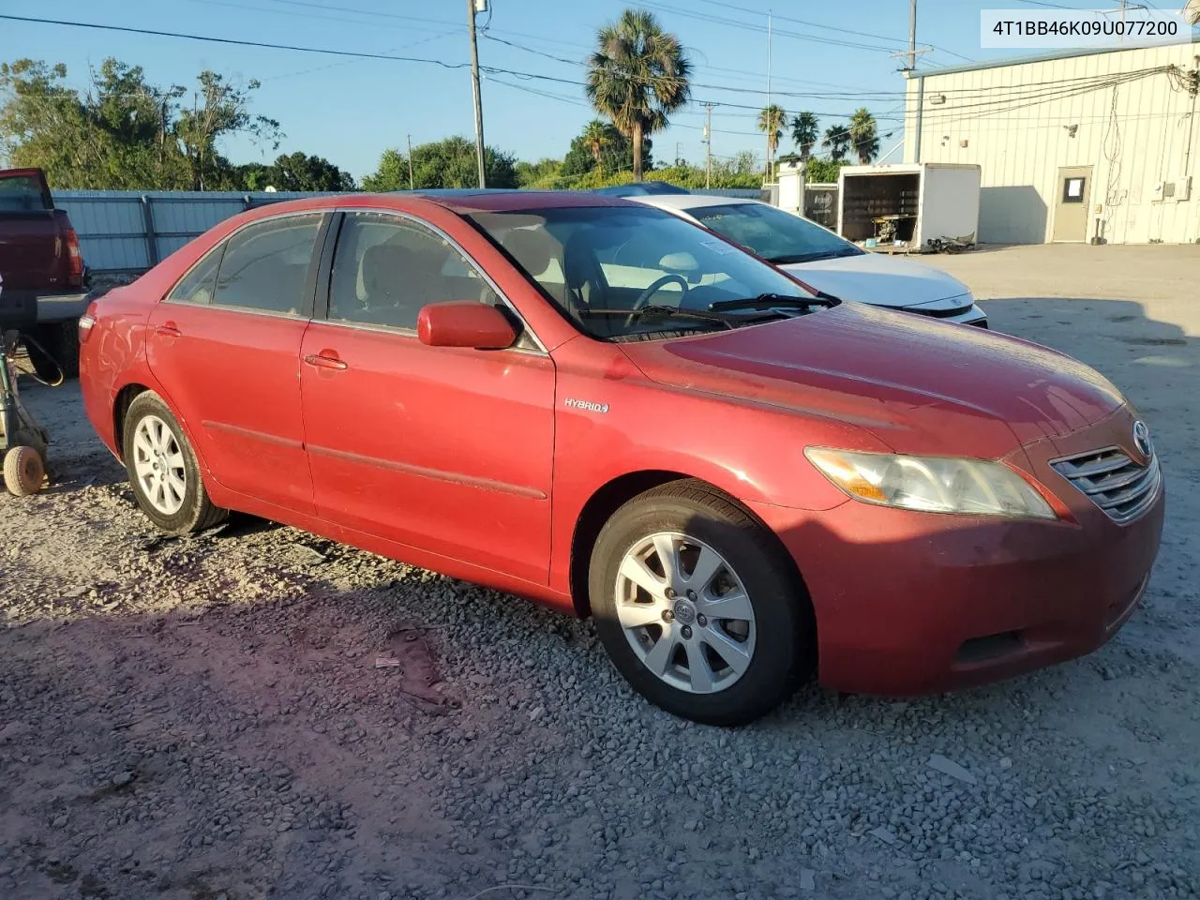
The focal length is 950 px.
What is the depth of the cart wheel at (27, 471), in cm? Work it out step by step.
Endpoints: (24, 446), (24, 496)
Physical span ≈ 28.9 cm
Apparent span = 496 − 446 = 50 px
Depth = focal length × physical span / apparent span = 950 × 28.9 / 50 = 549.1 cm
